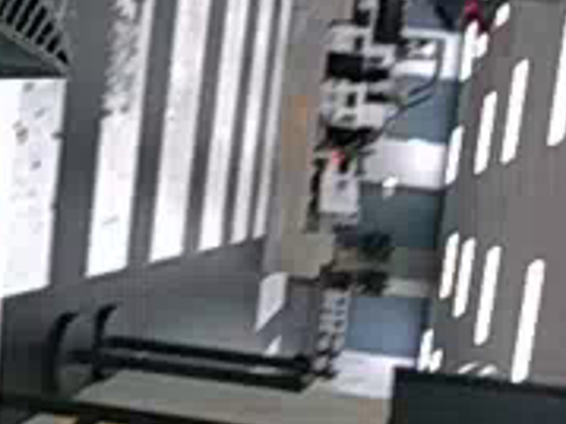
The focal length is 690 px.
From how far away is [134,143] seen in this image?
299.1cm

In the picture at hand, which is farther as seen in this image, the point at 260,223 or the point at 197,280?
the point at 260,223

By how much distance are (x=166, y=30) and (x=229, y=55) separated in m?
1.290

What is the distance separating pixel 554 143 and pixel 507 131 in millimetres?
2158

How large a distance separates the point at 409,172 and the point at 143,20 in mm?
9396

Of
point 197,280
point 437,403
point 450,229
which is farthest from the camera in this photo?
point 450,229

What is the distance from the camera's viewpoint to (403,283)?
470.80 inches

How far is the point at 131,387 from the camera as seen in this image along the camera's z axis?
109.55 inches

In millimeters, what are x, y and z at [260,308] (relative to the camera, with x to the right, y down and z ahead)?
(-222, 1012, 7100)

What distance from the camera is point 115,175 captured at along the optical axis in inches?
112.05

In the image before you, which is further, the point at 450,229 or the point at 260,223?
the point at 450,229

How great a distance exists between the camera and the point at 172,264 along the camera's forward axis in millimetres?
3771

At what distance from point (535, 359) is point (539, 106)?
9.637ft

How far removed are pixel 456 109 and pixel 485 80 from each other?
113.1 cm

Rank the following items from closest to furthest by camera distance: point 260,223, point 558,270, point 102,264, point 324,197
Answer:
point 102,264 → point 558,270 → point 260,223 → point 324,197

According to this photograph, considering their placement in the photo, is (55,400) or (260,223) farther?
(260,223)

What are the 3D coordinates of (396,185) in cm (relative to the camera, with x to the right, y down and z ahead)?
(200.2, -45.7, 1197.2)

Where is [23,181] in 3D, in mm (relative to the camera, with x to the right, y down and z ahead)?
(-780, -87, 2123)

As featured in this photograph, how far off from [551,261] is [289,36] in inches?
129.48

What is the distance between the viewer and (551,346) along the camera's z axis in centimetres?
541.3

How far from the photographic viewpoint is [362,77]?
9.729 m

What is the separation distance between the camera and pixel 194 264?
4223 millimetres

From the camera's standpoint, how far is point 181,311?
407.8 cm
